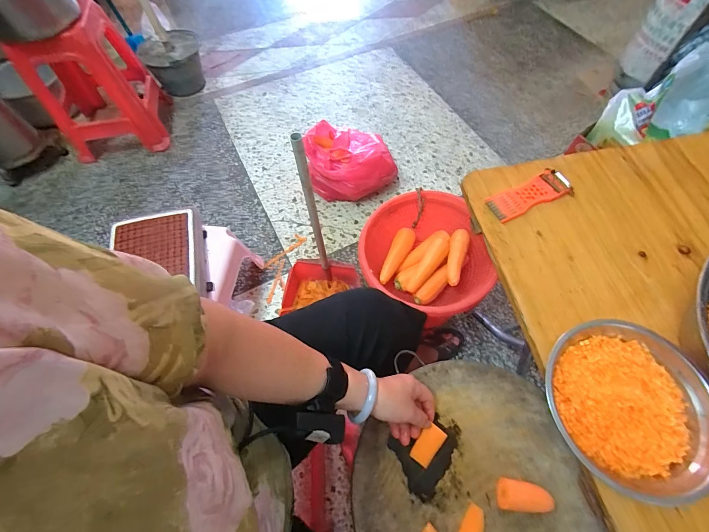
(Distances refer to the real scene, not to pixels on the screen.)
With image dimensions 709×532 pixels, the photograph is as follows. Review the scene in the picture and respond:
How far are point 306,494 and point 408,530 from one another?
60.2cm

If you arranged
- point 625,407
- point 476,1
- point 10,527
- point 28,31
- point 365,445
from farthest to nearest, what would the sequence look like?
point 476,1 > point 28,31 > point 365,445 > point 625,407 > point 10,527

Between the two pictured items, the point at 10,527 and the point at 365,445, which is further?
the point at 365,445

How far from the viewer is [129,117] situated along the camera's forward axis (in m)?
1.41

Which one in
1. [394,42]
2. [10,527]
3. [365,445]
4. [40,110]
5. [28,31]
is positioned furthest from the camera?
[394,42]

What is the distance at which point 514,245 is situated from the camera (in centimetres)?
59.9

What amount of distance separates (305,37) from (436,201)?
1646mm

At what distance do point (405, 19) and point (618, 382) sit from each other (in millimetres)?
2317

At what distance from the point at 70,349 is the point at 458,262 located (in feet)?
2.61

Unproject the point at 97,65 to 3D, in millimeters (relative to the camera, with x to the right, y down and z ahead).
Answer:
(-911, -710, 1189)

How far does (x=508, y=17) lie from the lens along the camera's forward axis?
2153 millimetres

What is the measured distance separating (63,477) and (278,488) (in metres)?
0.28

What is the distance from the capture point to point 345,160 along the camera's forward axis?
1229 mm

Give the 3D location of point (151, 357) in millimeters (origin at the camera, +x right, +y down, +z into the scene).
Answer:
(-145, 66, 238)

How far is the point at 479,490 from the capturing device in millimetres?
483

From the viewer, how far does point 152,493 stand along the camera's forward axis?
20.3cm

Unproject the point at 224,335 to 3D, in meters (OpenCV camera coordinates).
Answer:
(-0.135, 0.073, 0.345)

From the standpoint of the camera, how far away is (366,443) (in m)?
0.51

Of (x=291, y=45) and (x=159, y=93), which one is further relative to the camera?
(x=291, y=45)

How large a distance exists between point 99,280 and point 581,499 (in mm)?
624

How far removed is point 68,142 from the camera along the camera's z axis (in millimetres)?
1423

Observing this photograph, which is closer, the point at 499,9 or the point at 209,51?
the point at 209,51

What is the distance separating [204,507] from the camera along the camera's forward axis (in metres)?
0.25
